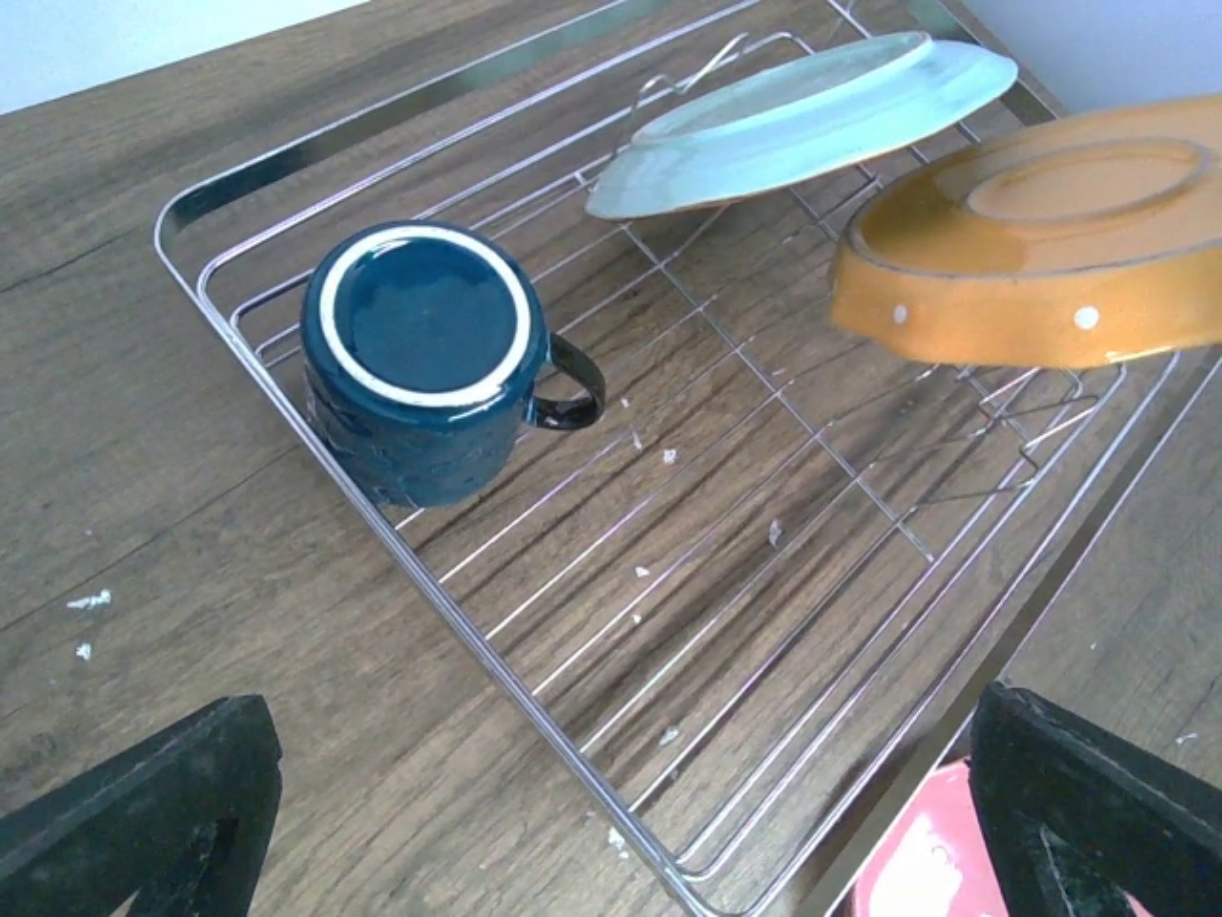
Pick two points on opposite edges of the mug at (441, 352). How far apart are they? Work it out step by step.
True span: about 9.6 cm
Edges: (325, 442), (530, 285)
Apparent span = sqrt((530 - 325)^2 + (442 - 285)^2) = 258 px
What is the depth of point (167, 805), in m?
0.073
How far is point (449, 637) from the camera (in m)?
0.327
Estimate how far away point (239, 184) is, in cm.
25.8
